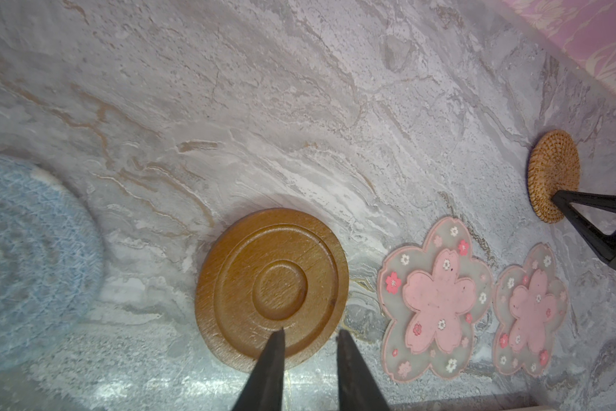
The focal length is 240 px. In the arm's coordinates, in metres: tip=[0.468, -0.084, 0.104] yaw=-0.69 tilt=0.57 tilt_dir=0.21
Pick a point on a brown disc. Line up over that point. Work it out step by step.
Brown disc: at (274, 277)
Where the gripper would land: (264, 278)
Offset right in the picture ≈ 0.007 m
Offset up in the picture ≈ -0.001 m
Picture right, in the arm's axes = (cos(yaw), sin(yaw)) = (cos(-0.69), sin(-0.69)) = (0.771, -0.637)
Picture up, in the arm's axes = (-sin(yaw), cos(yaw)) = (0.637, 0.771)
Move = offset right × picture right + offset up × picture up = 0.007 × (0.771, -0.637) + (-0.001) × (0.637, 0.771) = (0.005, -0.005) m
New position = tip + move = (0.468, -0.084) + (0.005, -0.005) = (0.473, -0.089) m
Length of the move = √(0.005² + (-0.005)²) = 0.007 m
Lined up already (within 0.02 m)? 0.007 < 0.02, so yes
